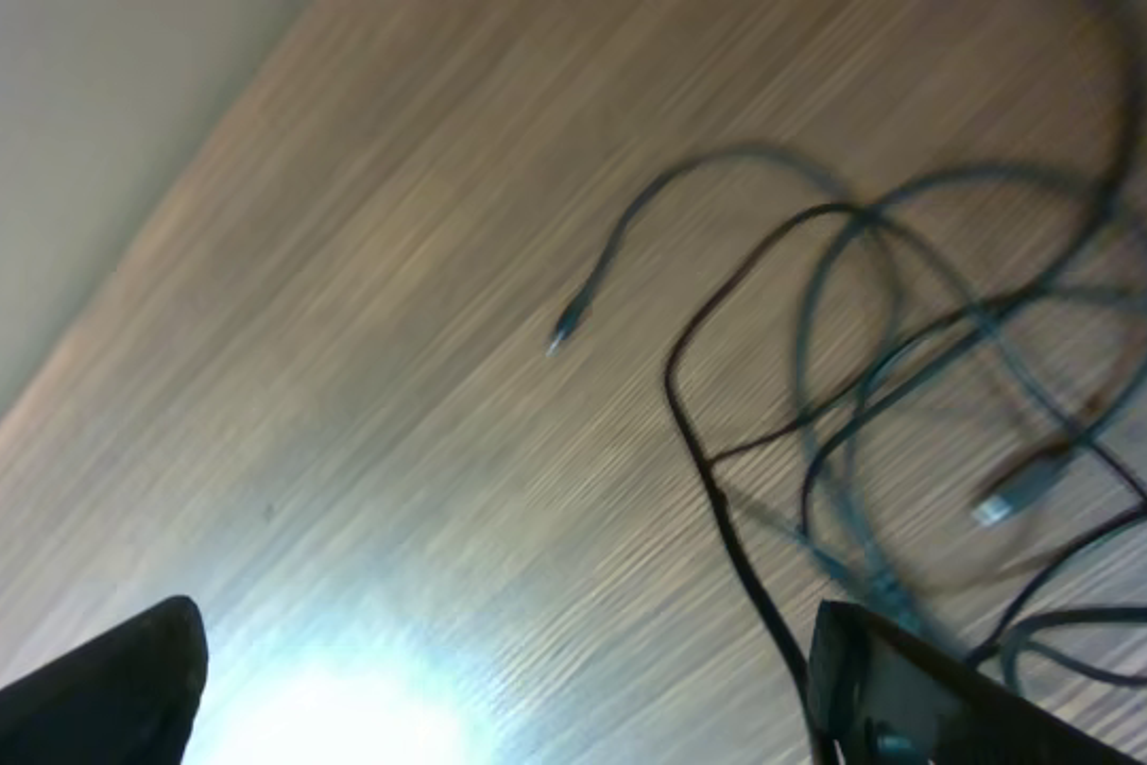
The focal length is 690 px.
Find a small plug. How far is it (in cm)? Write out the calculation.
Location: (1031, 477)
Edges: (978, 519), (1069, 446)
Apparent span = sqrt((1069 - 978)^2 + (519 - 446)^2) = 117 px
Actual span ≈ 4.2 cm
Depth = focal length * actual span / apparent span = 690 * 4.2 / 117 = 24.8 cm
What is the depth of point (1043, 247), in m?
0.26
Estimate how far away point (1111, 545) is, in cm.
24.6
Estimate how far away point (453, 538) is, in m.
0.34
